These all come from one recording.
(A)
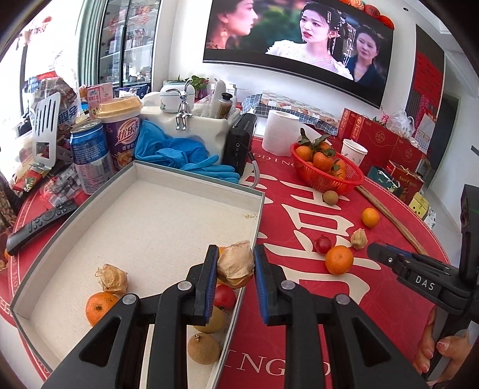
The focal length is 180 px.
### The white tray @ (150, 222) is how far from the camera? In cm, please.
21.5 cm

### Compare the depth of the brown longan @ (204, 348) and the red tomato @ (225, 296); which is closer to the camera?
The brown longan

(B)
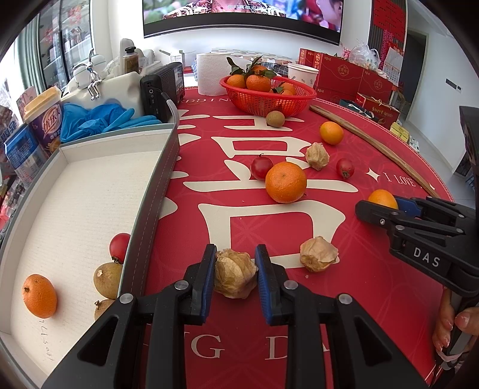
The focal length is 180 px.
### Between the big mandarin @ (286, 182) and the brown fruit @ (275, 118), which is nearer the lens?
The big mandarin

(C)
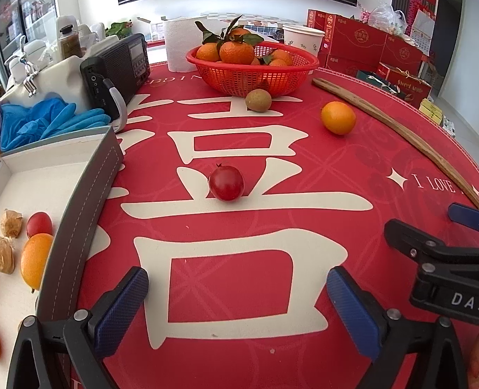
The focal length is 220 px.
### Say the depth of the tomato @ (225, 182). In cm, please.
13.3 cm

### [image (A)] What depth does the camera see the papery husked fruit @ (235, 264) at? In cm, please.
10.0 cm

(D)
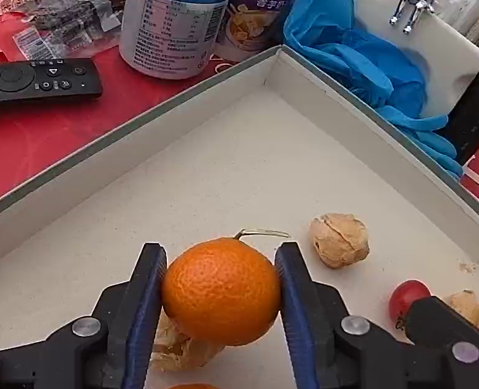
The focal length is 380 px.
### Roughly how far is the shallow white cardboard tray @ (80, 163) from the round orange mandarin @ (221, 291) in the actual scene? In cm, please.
8.6 cm

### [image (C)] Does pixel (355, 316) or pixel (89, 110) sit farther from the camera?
Pixel (89, 110)

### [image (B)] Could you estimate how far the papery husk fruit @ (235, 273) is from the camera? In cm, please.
9.7 cm

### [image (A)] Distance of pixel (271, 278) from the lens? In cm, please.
8.0 cm

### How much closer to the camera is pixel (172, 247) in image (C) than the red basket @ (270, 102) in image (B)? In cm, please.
11.2 cm

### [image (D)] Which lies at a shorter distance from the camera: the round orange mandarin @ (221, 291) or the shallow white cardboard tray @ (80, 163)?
The round orange mandarin

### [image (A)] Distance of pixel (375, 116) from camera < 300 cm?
Yes

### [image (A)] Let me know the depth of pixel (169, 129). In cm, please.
27.6 cm

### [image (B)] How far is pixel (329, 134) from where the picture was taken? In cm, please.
21.5 cm

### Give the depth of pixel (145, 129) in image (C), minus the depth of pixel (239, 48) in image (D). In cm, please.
-6.4 cm

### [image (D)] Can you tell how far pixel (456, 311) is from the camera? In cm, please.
11.8 cm

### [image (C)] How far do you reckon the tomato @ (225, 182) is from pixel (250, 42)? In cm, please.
20.7 cm

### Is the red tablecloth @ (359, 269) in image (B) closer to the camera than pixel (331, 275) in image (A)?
Yes

